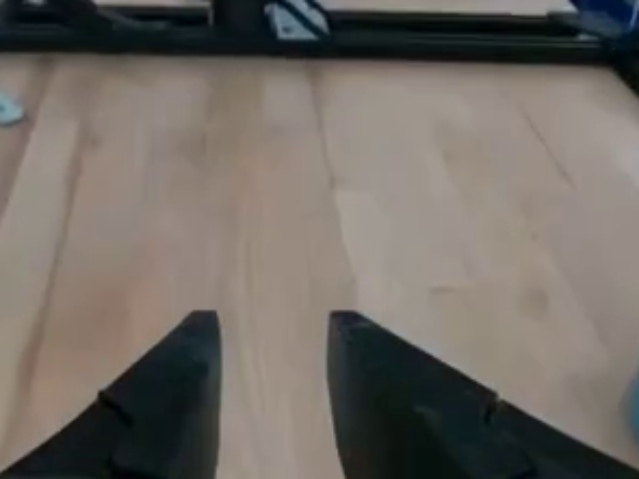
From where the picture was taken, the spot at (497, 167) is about 56.9 cm away.
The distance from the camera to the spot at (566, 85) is 68.8 cm.
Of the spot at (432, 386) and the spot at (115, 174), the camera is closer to the spot at (432, 386).
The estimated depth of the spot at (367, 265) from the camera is 46.5 cm.
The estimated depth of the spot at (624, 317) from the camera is 46.3 cm.
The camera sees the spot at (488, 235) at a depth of 50.5 cm.
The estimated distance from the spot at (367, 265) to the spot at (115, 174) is 19.4 cm.
